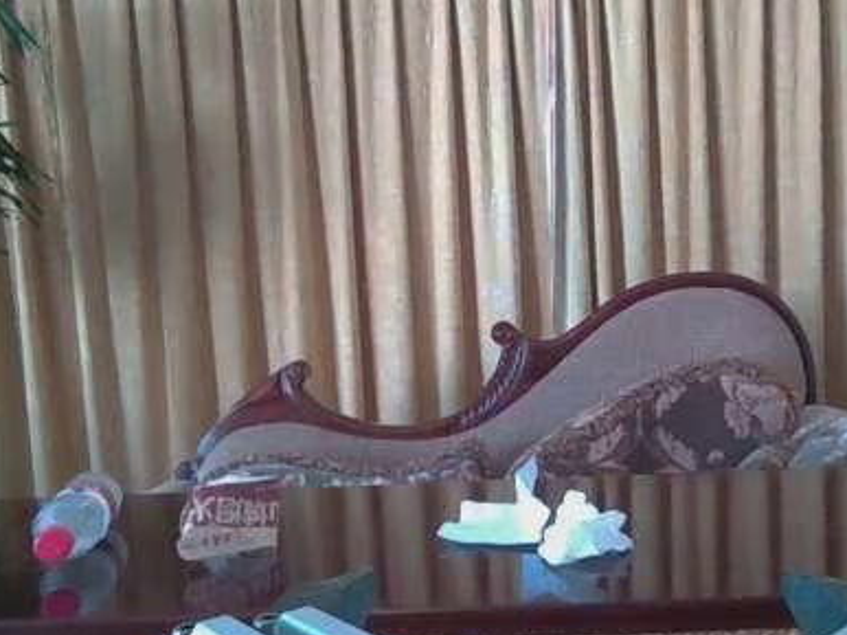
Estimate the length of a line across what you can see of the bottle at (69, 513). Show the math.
Physical span ≈ 6.5 cm
Edge pixels: (52, 496), (97, 541)
Span in pixels = √((97 − 52)² + (541 − 496)²) = 64 px
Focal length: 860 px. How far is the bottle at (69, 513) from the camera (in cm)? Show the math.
Distance = focal length × physical span / span in pixels = 860 × 6.5 / 64 = 87.3 cm
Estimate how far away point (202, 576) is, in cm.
77.5
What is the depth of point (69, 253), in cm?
278.1
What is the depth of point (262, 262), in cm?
280.1
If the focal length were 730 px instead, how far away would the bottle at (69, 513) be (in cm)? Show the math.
Distance = focal length × physical span / span in pixels = 730 × 6.5 / 64 = 74.1 cm
